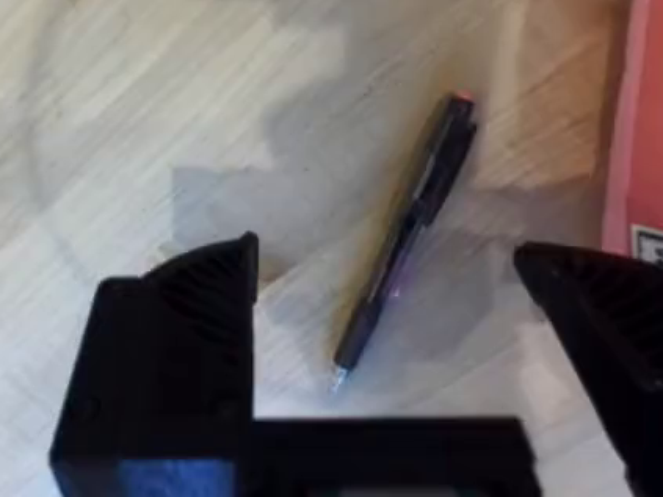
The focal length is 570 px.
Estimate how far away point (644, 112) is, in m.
0.211
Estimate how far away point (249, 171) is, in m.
0.247
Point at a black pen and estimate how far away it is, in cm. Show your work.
Position in the image: (406, 240)
Opposite edges: (349, 373), (466, 98)
Span in pixels = sqrt((466 - 349)**2 + (373 - 98)**2) = 299 px
Actual span ~ 12.8 cm
Depth = focal length * actual span / span in pixels = 570 * 12.8 / 299 = 24.4 cm
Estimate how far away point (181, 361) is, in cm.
11.9
